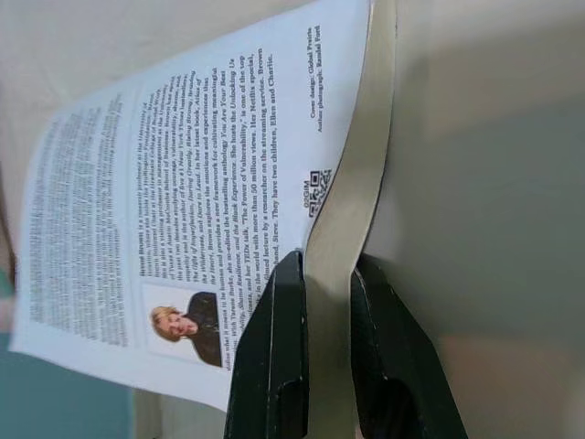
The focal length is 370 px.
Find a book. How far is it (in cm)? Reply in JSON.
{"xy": [193, 183], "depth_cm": 11.5}
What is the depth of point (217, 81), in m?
0.116
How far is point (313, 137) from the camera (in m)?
0.099
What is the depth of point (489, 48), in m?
0.087
